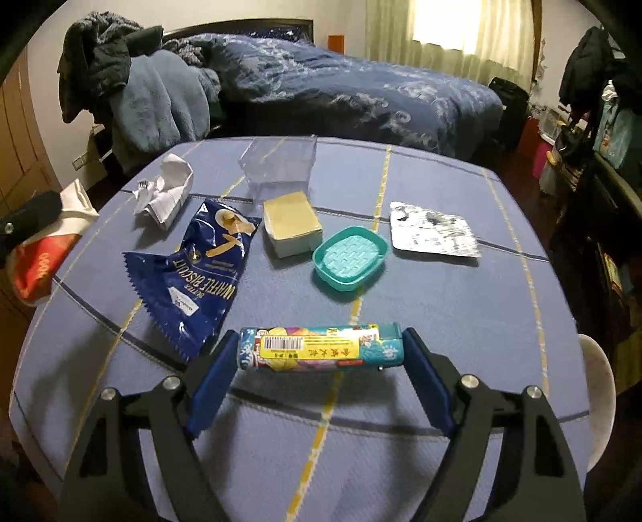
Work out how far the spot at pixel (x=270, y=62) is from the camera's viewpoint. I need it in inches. 21.0 inches
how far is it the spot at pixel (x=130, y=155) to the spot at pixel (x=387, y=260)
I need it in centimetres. 66.6 centimetres
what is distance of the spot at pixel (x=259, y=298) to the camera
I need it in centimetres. 16.0 centimetres
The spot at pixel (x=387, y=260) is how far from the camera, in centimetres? 18.2 centimetres
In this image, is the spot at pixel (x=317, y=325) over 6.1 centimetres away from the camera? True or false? True
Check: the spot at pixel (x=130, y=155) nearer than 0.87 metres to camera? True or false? True
